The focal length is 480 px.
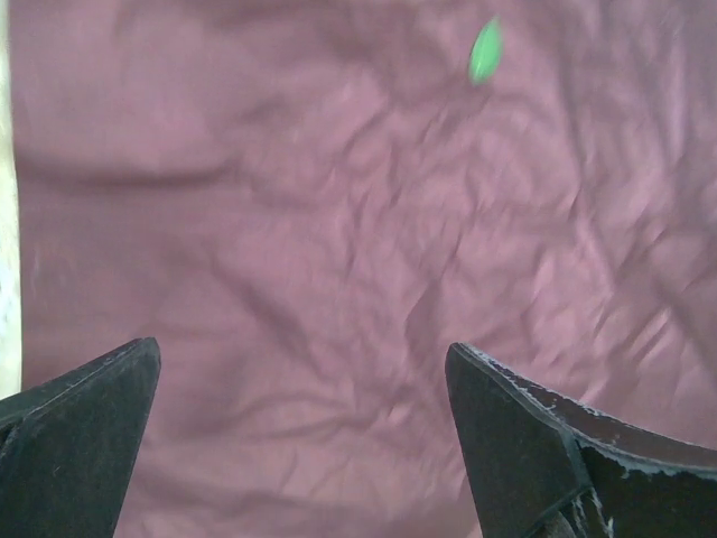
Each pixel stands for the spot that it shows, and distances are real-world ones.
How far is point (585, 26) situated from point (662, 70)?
0.070 m

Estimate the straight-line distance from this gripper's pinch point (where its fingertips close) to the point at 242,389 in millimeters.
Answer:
131

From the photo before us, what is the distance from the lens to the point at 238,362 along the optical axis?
0.852 feet

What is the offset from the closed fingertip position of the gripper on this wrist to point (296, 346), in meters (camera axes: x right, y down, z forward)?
(-0.018, 0.019, 0.123)

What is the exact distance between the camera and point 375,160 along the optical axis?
276mm

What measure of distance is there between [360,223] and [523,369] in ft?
0.496

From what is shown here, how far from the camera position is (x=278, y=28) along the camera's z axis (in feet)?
0.812

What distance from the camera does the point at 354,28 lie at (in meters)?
0.261

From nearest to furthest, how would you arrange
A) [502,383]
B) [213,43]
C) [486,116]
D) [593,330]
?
[502,383]
[213,43]
[486,116]
[593,330]

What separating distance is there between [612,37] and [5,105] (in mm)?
352

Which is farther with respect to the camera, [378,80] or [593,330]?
[593,330]

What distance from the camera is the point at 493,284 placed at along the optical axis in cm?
31.2

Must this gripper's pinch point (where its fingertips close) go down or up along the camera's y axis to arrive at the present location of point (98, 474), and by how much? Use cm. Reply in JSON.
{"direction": "down", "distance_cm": 2.1}

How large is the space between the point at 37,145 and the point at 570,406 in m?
0.238

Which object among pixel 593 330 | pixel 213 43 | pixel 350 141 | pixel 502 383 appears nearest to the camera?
pixel 502 383

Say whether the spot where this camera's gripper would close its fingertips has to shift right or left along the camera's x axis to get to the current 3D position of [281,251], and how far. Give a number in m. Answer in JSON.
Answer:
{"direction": "left", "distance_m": 0.025}

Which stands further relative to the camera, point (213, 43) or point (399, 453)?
point (399, 453)

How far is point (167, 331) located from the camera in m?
0.245

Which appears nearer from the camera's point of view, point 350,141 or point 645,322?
point 350,141

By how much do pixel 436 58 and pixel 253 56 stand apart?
105 mm

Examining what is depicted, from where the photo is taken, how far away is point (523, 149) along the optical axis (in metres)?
0.308

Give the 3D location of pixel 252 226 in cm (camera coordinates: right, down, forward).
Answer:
(-5.7, -2.2, 25.5)

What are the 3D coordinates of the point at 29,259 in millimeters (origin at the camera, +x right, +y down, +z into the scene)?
(-157, -5, 219)

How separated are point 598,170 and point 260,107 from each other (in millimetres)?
225

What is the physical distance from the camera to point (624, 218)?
34.3 centimetres

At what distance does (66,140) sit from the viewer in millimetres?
217

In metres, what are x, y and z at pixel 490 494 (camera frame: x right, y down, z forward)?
(0.030, 0.051, 0.112)
